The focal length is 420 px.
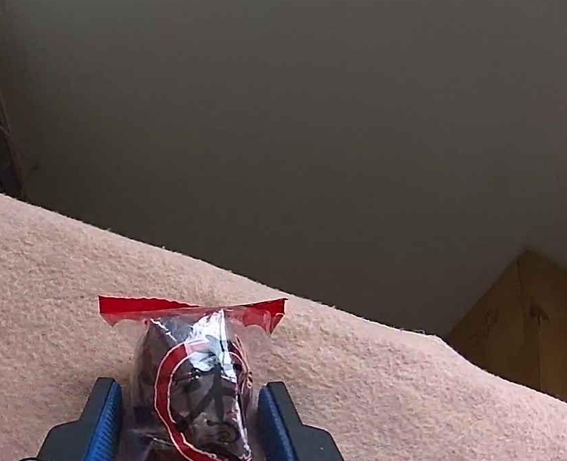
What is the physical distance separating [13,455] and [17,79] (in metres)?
0.745

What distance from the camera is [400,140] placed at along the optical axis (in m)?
0.558

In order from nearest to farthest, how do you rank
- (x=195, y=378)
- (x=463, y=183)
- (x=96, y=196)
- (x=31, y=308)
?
(x=195, y=378) < (x=31, y=308) < (x=463, y=183) < (x=96, y=196)

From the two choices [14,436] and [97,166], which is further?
[97,166]

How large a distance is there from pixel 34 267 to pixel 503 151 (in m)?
0.573

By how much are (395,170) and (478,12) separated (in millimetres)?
261

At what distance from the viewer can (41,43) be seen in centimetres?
55.9

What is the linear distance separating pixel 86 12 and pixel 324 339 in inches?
23.31

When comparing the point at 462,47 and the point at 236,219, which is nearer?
the point at 462,47

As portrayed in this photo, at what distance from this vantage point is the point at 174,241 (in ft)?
2.678

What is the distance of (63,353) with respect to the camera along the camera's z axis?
118 mm

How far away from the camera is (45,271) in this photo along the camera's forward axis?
137 millimetres

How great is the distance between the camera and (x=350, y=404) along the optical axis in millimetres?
128

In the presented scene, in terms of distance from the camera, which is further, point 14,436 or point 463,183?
point 463,183

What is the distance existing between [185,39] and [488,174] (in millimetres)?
456

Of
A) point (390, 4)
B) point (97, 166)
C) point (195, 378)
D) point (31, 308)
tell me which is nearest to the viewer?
point (195, 378)

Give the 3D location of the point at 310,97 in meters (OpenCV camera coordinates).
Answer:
(0.042, -0.177, 0.547)

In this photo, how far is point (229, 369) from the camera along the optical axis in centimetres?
9.7

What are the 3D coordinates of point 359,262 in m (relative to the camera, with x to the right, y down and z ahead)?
(0.135, 0.053, 0.732)

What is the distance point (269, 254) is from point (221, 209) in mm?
126

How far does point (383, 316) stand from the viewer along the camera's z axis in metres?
0.814

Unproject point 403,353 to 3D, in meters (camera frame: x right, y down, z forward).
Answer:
(0.045, 0.043, 0.145)

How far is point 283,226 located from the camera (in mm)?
718
